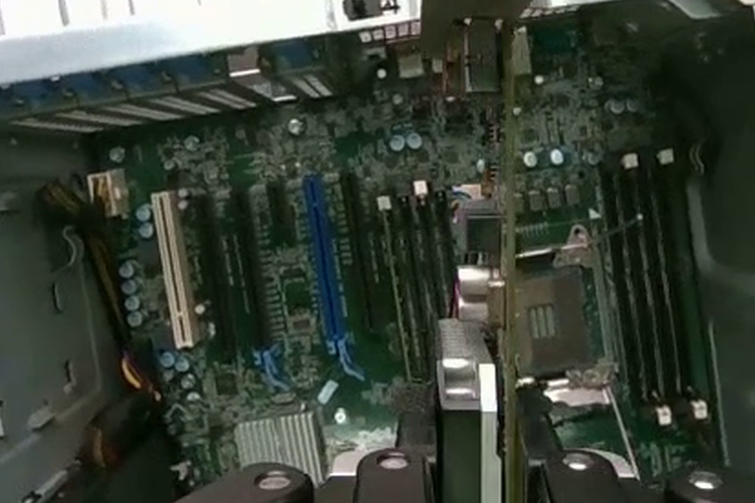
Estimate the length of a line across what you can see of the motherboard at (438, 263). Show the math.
Real span ≈ 32.1 cm
Opposite edges: (121, 289), (689, 243)
Span in the image = √((689 - 121)² + (289 - 243)²) = 570 px
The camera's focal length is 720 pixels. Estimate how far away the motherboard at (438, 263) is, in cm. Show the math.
Depth = focal length × real span / span in the image = 720 × 32.1 / 570 = 40.5 cm
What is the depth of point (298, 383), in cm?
40.6
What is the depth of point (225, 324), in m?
0.402
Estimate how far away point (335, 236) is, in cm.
40.3
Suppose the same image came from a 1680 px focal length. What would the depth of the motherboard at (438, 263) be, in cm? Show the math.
Depth = focal length × real span / span in the image = 1680 × 32.1 / 570 = 94.6 cm
